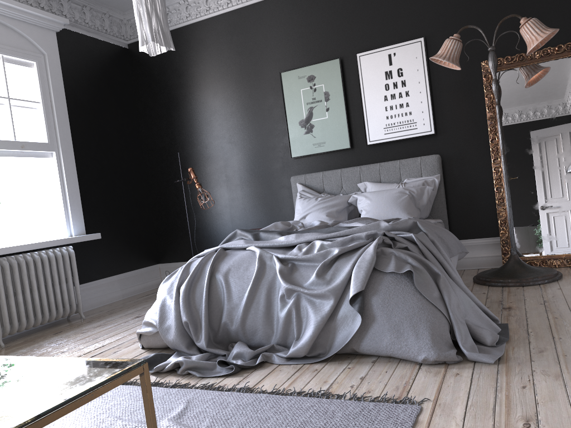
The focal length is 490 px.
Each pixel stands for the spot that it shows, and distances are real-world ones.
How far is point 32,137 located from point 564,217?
18.5 feet

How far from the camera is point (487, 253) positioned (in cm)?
536

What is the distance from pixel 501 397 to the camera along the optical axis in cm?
224

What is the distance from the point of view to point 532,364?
101 inches

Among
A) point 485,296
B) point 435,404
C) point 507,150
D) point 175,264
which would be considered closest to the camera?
point 435,404

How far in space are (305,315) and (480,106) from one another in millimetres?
3401

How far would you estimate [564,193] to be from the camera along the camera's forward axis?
16.0 feet

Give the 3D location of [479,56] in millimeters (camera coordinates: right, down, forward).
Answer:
(2048, -1775, 5226)

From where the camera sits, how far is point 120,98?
22.5ft

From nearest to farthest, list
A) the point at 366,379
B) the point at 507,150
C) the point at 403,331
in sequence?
the point at 366,379
the point at 403,331
the point at 507,150

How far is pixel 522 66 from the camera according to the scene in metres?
5.03

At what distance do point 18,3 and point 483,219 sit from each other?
216 inches

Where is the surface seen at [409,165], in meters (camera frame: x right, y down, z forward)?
(1.37, -0.64, 5.48)

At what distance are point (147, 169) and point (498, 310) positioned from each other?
521cm

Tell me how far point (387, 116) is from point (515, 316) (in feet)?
9.51

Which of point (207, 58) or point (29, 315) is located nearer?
point (29, 315)

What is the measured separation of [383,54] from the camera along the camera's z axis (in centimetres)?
558

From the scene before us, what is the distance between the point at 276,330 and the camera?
327 cm

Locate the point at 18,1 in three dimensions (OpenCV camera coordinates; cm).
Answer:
(-296, -247, 548)

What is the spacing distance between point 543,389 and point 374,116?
13.0 feet

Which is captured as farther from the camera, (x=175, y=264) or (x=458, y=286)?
(x=175, y=264)

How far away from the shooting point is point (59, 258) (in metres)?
5.24

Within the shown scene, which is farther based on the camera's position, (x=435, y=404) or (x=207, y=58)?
(x=207, y=58)
